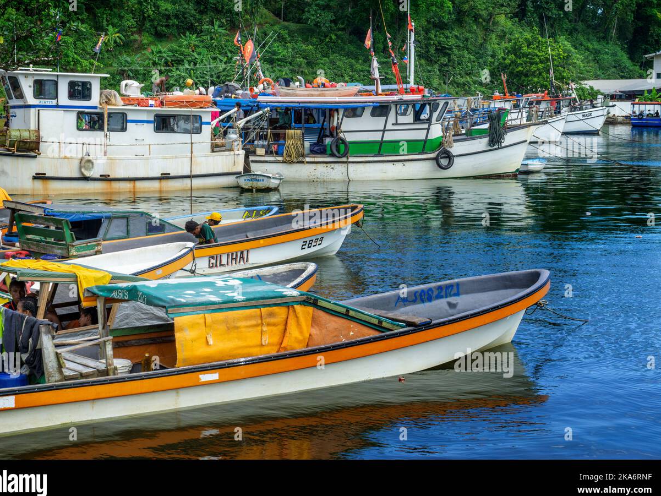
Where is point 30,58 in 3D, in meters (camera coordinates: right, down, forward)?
(-12.50, -7.91, 34.25)

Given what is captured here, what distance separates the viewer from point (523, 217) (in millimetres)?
26332

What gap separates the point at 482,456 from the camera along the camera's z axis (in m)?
9.57

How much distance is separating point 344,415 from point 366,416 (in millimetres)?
287

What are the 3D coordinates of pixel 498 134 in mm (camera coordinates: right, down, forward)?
(7153, -4816, 35129)

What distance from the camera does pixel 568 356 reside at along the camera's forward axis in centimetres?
1302

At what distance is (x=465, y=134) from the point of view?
3649 centimetres

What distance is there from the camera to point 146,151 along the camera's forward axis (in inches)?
1192

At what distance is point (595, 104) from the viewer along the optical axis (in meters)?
64.8

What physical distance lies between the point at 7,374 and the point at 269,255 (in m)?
9.36

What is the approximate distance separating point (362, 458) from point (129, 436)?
285 centimetres

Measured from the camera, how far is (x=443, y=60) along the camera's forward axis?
67.4 metres

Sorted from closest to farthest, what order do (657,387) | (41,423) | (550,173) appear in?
(41,423) → (657,387) → (550,173)

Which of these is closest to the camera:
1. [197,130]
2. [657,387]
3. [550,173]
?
[657,387]

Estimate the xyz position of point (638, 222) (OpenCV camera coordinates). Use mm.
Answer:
(9386, -788, 25243)

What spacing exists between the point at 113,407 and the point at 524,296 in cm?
616

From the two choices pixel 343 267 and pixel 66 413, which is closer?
pixel 66 413

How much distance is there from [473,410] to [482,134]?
28.8 m

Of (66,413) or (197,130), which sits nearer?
(66,413)

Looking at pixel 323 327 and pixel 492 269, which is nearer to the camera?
pixel 323 327

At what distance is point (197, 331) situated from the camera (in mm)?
10431

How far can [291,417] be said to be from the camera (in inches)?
421

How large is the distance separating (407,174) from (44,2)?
17933 mm
